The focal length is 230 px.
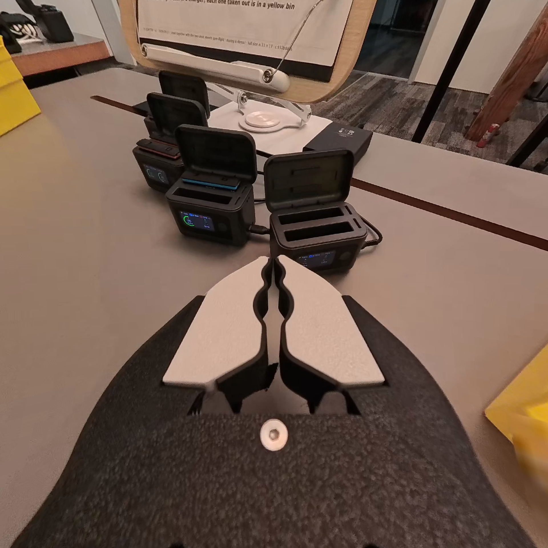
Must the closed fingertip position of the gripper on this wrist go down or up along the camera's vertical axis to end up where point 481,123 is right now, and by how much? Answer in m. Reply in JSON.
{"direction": "up", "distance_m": 1.183}

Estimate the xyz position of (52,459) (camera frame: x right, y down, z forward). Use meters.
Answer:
(-0.133, 0.111, 0.138)

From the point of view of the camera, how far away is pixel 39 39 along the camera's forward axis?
541 mm

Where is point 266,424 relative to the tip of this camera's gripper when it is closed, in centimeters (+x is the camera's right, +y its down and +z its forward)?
(-0.2, 4.2, -9.2)

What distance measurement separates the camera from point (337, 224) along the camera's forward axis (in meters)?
0.192

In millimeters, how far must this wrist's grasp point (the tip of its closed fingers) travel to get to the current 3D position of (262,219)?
136

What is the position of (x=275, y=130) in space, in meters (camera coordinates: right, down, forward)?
(0.002, -0.246, 0.394)

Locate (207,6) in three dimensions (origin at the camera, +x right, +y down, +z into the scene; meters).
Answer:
(-0.073, -0.297, 0.255)

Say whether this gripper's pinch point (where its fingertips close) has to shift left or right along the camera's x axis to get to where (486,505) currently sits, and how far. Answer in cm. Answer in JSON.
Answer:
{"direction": "right", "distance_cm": 4.0}

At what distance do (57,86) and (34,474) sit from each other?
0.769 meters

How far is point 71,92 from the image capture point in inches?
20.11

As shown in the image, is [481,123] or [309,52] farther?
[481,123]

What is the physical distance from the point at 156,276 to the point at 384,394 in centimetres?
21.4

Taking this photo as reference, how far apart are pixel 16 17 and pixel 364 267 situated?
1.055 meters

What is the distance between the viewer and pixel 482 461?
139mm

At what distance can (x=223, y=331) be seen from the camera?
0.260ft

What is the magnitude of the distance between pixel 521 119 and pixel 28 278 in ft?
11.787

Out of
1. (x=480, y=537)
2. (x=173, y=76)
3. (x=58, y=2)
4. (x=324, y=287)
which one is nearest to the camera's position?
(x=480, y=537)

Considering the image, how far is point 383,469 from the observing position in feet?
0.146

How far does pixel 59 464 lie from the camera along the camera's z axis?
137 millimetres

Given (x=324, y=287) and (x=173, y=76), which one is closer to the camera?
(x=324, y=287)

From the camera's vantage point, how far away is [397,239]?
9.82 inches

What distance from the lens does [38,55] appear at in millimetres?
506

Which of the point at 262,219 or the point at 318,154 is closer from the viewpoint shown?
the point at 318,154

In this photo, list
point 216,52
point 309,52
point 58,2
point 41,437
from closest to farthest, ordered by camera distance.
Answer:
point 41,437, point 309,52, point 216,52, point 58,2

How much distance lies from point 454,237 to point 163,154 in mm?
328

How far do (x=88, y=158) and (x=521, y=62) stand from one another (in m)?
2.563
